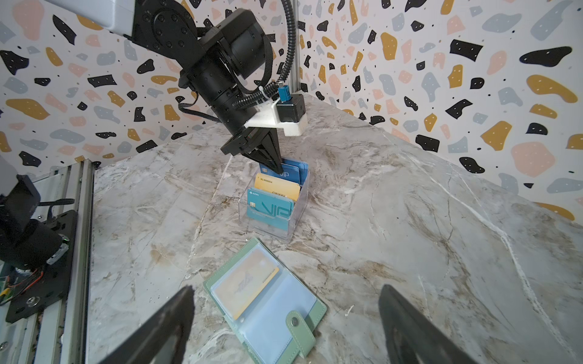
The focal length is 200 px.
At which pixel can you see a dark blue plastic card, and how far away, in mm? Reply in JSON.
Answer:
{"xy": [290, 174], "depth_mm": 391}

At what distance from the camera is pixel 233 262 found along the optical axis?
33.0 cm

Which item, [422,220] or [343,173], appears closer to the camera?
[422,220]

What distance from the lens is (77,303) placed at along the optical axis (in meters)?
0.310

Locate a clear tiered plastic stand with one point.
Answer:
[296,220]

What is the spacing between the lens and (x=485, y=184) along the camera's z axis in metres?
0.412

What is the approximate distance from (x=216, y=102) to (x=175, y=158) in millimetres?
324

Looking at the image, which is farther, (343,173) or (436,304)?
(343,173)

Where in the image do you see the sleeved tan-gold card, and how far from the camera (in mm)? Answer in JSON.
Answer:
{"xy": [246, 282], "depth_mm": 303}

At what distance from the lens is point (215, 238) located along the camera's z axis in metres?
0.372

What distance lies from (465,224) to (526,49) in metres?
0.282

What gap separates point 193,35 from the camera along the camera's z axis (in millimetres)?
245

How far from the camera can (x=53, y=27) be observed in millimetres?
447

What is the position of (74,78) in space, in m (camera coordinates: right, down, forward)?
(-0.521, -0.233, 0.500)

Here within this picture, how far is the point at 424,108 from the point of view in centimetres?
48.8

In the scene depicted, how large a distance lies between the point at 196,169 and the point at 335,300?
1.361 feet

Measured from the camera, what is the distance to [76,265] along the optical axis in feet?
1.161

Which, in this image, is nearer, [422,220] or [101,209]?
[422,220]

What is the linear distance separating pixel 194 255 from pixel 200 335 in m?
0.117

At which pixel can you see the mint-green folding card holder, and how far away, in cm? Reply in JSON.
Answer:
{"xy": [307, 338], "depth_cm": 24.4}

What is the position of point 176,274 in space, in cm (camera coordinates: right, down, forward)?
(-17.8, 14.4, 33.0)
